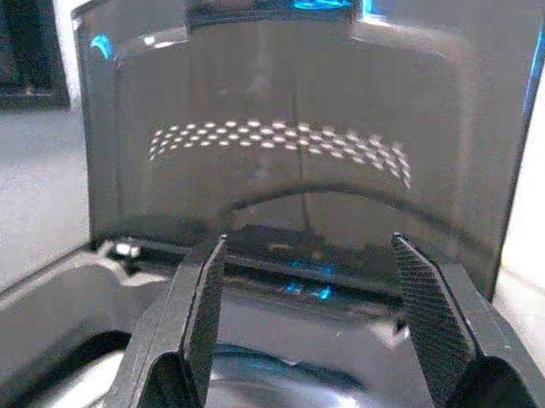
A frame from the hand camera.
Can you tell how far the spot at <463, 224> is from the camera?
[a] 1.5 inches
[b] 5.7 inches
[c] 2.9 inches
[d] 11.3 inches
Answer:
[d]
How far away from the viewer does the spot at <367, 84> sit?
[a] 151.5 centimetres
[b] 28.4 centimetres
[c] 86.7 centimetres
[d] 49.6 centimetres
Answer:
[b]
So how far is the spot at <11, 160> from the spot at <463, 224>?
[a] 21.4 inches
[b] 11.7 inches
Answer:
[a]
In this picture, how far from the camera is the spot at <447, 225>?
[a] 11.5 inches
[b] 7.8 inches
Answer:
[a]
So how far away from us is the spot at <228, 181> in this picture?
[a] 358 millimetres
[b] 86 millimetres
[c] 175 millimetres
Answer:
[a]
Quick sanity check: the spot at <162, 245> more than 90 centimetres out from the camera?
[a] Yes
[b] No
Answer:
[b]
